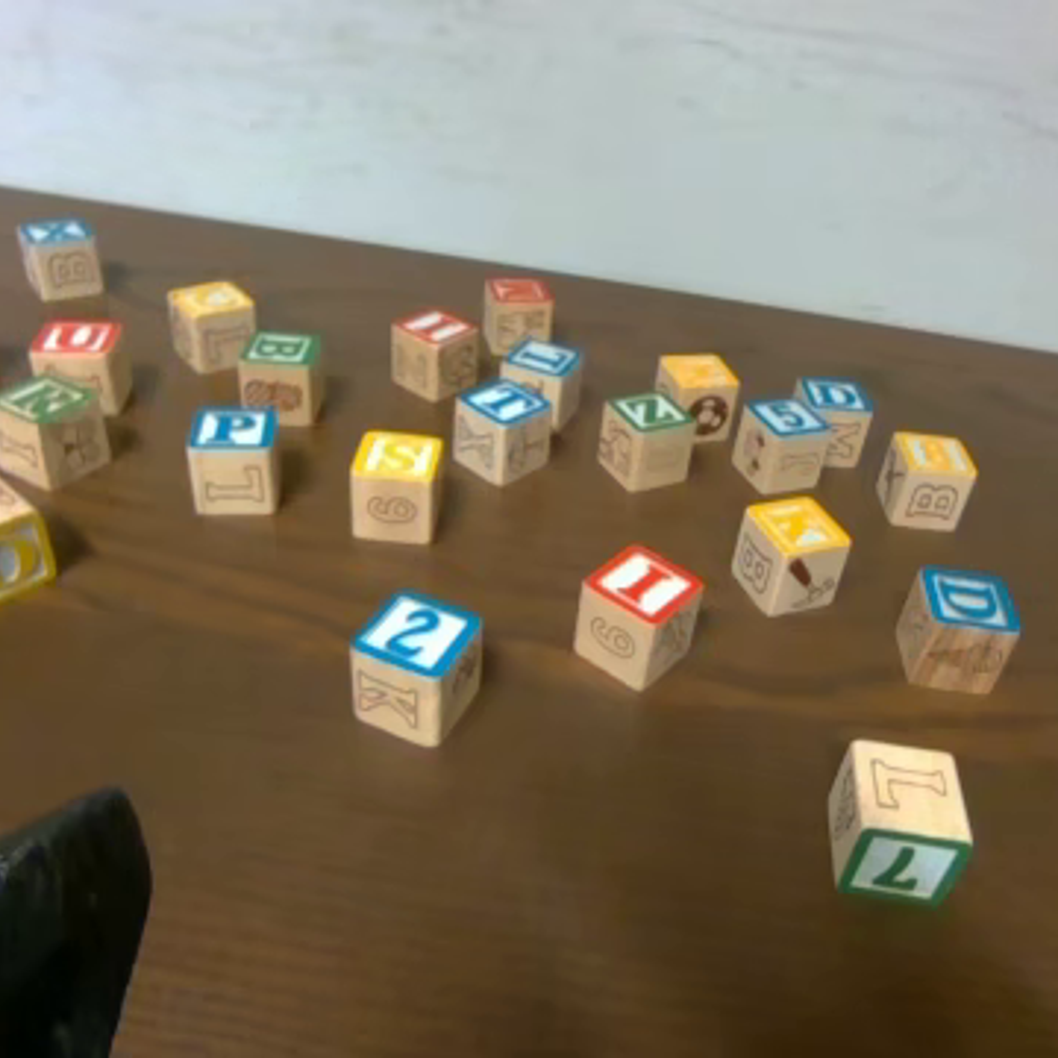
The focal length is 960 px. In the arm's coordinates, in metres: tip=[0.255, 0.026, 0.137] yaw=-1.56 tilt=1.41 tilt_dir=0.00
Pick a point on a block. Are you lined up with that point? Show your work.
Block: pixel (421, 642)
Spot straight below the gripper: below the image
Error right in the image ≈ -0.047 m
Error up in the image ≈ 0.153 m
Image right, in the arm's axes = (cos(yaw), sin(yaw)) = (cos(-1.56), sin(-1.56)) = (0.011, -1.000)
Image up, in the arm's axes = (-sin(yaw), cos(yaw)) = (1.000, 0.011)
Move = error right × image right + error up × image up = -0.047 × (0.011, -1.000) + 0.153 × (1.000, 0.011) = (0.152, 0.049) m
Goal = tip + move = (0.255, 0.026) + (0.152, 0.049) = (0.407, 0.075) m
Distance to move = √(0.152² + 0.049²) = 0.160 m
Lined up (within 0.02 m)? 0.160 ≥ 0.02, so no
